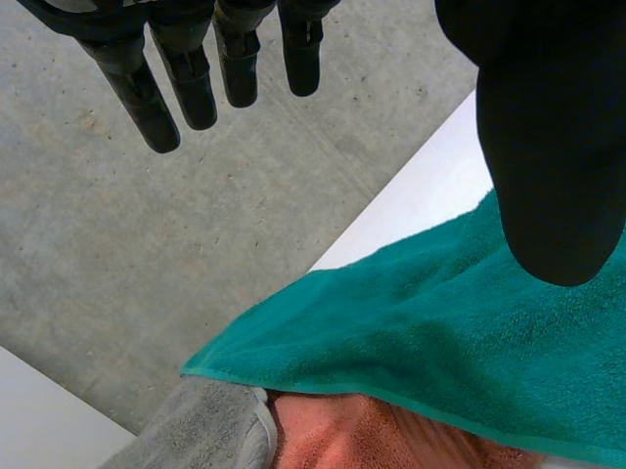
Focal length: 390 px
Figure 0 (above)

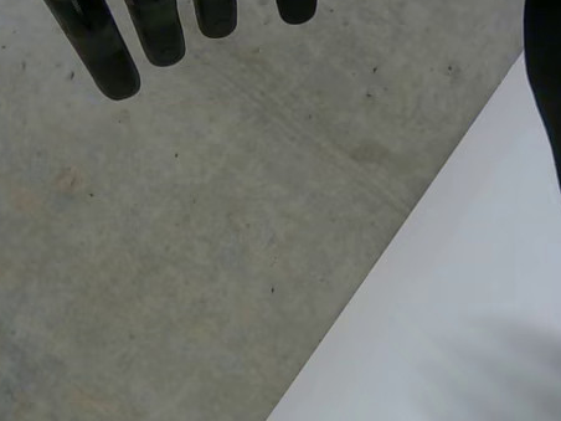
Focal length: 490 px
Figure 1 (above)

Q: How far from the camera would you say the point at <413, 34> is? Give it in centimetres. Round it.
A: 71
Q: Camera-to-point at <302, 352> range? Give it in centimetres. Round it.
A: 69
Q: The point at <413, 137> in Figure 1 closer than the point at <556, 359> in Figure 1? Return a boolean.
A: false
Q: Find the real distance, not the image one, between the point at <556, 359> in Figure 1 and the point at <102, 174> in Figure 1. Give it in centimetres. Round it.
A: 57
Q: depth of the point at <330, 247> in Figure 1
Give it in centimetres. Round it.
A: 70
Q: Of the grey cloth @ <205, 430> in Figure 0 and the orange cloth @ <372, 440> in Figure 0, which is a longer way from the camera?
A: grey cloth
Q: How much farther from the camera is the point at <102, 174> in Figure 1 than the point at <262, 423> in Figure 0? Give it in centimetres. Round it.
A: 43
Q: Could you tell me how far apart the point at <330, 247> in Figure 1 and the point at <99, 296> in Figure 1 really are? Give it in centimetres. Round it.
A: 32
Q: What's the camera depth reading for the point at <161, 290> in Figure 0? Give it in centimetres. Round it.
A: 61
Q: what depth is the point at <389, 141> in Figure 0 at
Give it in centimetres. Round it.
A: 71
